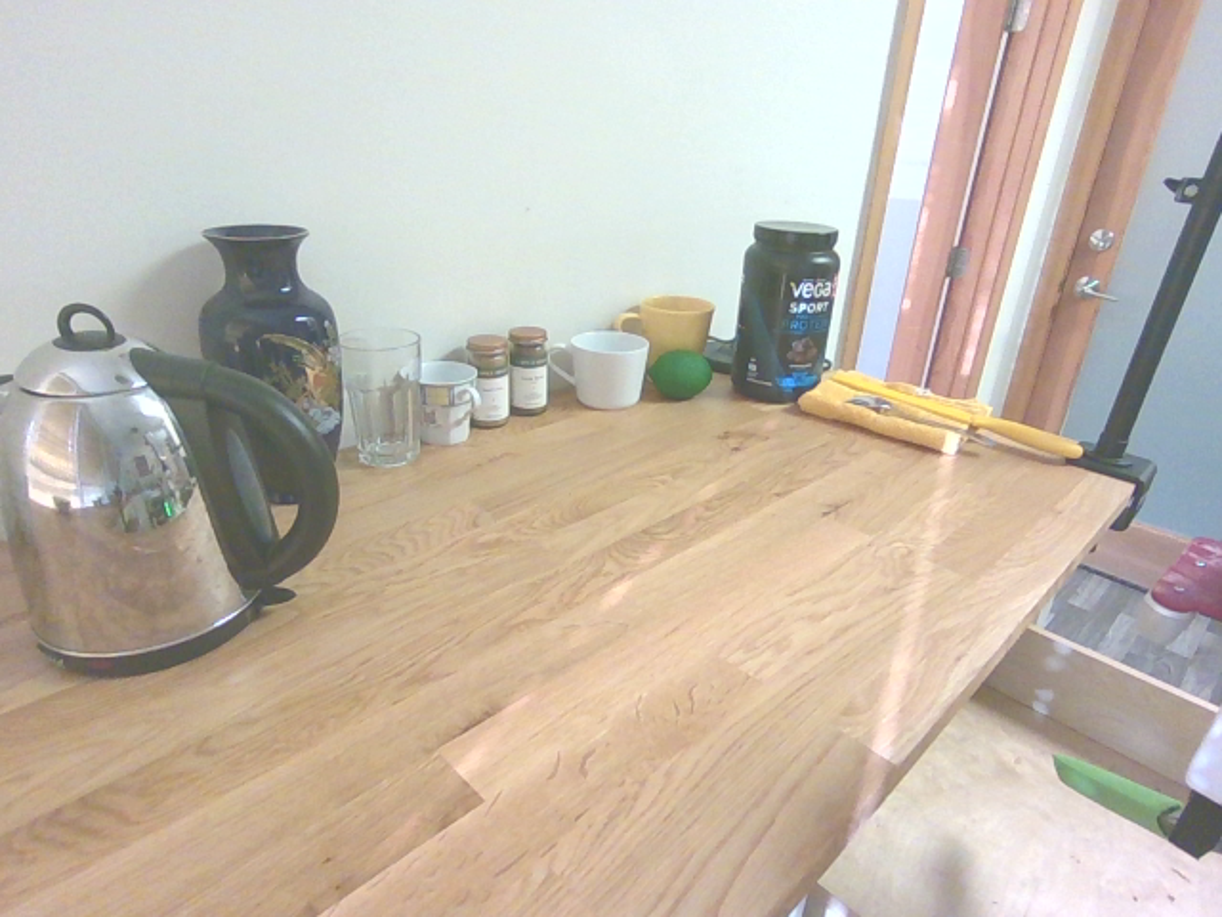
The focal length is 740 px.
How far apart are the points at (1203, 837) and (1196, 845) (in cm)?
1.0
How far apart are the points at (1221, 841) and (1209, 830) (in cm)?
0.8
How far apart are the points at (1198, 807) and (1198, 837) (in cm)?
2.5
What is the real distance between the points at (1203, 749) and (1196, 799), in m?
0.113
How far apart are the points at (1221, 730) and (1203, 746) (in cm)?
1.3
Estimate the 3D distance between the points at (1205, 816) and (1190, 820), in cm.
1.1
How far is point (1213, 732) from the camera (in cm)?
36.9
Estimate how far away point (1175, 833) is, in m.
0.469
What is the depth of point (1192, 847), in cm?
46.4
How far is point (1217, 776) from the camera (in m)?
0.369
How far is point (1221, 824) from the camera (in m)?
0.443
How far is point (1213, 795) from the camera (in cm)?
37.2
